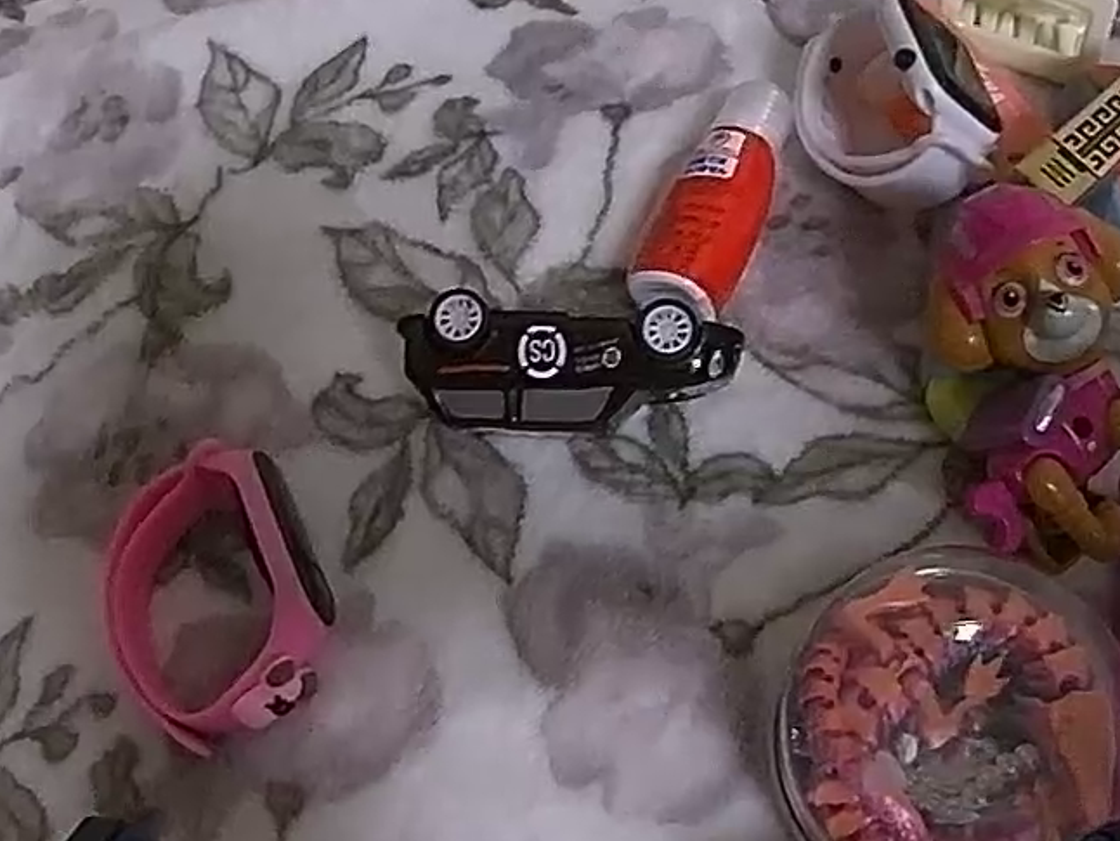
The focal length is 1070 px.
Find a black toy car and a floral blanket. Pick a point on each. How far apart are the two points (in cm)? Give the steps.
Black toy car: pixel (491, 370), depth: about 22.0 cm
Floral blanket: pixel (68, 127), depth: about 29.2 cm
Difference in the image plane: about 17.5 cm
Depth difference = 29.2 - 22.0 = 7.2 cm
Total distance = sqrt(difference in the image plane^2 + depth difference^2) = sqrt(17.5^2 + 7.2^2) = 18.9 cm
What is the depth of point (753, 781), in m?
0.211
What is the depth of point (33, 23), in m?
0.325
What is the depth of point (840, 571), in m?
0.227
